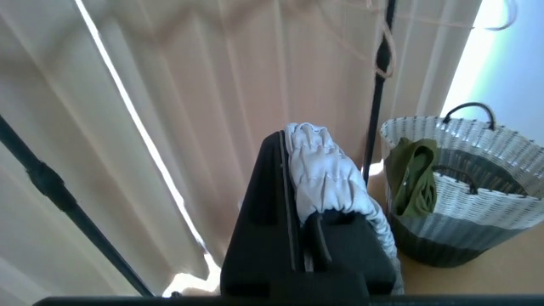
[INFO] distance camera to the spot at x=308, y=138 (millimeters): 96
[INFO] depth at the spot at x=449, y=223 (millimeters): 850
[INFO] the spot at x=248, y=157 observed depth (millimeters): 886
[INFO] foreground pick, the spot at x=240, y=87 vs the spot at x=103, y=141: spot at x=103, y=141
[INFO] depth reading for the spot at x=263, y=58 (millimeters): 701
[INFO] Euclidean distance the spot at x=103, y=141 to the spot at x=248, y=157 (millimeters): 407
